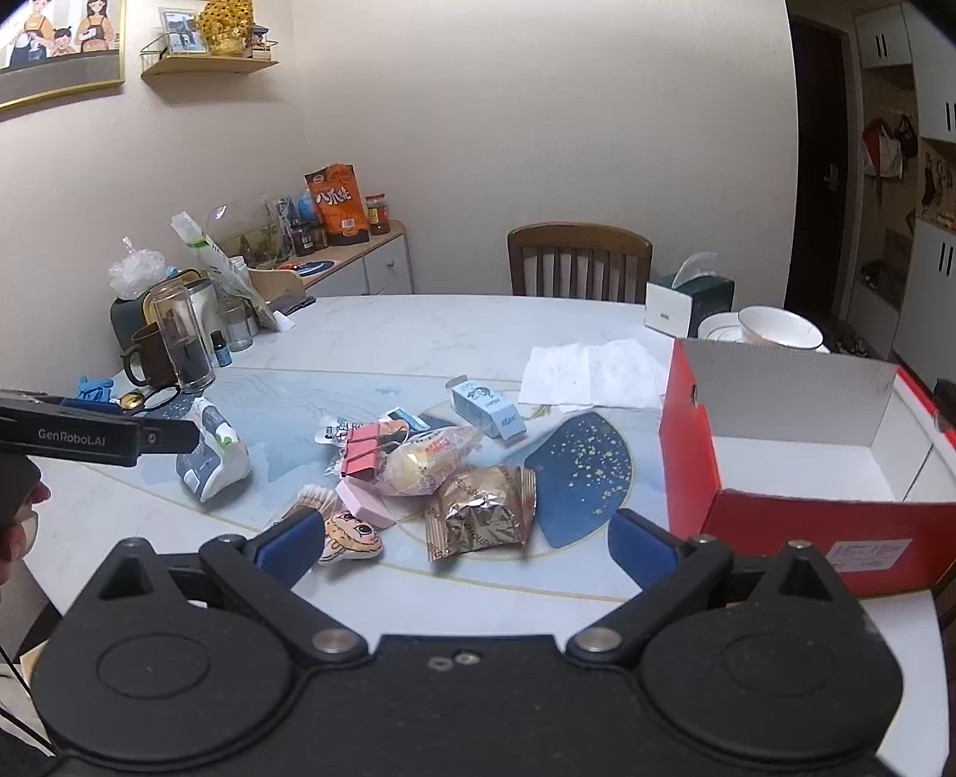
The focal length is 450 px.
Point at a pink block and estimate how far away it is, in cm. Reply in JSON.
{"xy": [359, 502], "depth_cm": 34.5}
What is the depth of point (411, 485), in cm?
35.7
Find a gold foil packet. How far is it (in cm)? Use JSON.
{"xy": [479, 508], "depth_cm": 31.9}
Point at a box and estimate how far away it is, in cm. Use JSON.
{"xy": [672, 311], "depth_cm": 60.0}
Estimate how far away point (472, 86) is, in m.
1.106
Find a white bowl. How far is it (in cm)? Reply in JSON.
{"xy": [765, 324], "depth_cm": 47.1}
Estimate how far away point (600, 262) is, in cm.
129.1
